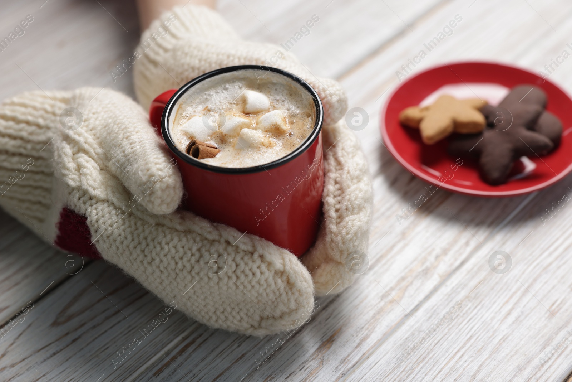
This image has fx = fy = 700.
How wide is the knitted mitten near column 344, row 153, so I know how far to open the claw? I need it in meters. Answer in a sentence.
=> The real width of the knitted mitten near column 344, row 153 is roughly 0.118 m.
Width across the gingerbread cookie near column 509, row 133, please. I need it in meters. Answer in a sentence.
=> Width-wise, the gingerbread cookie near column 509, row 133 comes in at 0.060 m.
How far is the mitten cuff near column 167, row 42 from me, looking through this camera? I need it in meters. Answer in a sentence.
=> The distance between the lens and the mitten cuff near column 167, row 42 is 0.465 m.
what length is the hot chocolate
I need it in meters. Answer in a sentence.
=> The estimated length of the hot chocolate is 0.078 m.
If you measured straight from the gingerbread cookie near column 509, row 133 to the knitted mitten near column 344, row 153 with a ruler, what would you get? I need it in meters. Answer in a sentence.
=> The estimated distance from the knitted mitten near column 344, row 153 to the gingerbread cookie near column 509, row 133 is 0.137 m.
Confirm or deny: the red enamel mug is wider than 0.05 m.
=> yes
